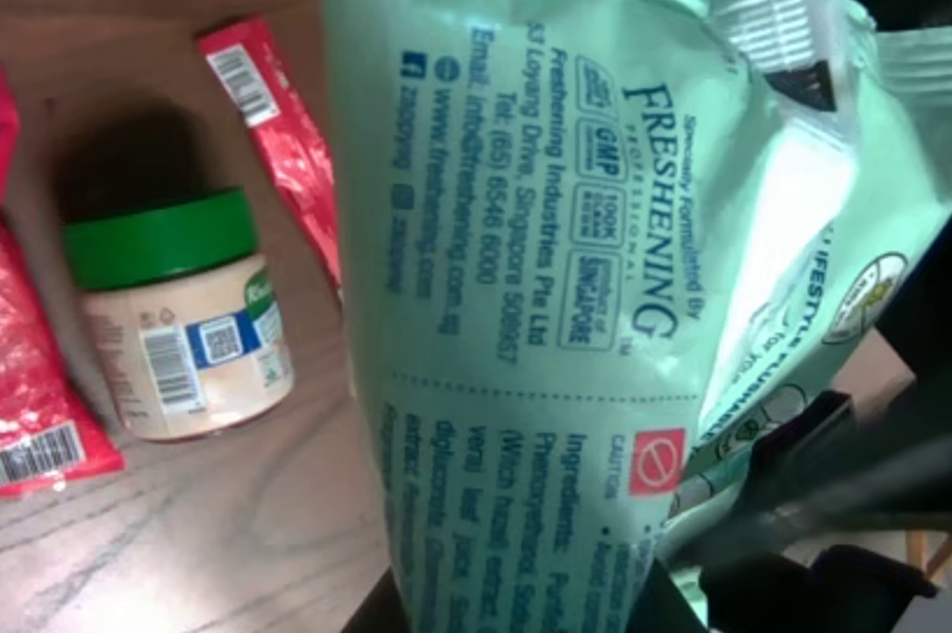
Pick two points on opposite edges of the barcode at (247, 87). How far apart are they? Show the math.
Physical size ~ 3.3 cm
Opposite edges: (223, 49), (267, 120)
Size in pixels = sqrt((267 - 223)**2 + (120 - 49)**2) = 84 px
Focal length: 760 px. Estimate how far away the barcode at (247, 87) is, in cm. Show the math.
Depth = focal length * physical size / size in pixels = 760 * 3.3 / 84 = 29.9 cm
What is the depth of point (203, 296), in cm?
26.5
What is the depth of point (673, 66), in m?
0.072
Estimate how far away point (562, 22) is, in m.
0.069
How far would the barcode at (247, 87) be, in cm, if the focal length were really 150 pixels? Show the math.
Depth = focal length * physical size / size in pixels = 150 * 3.3 / 84 = 5.9 cm
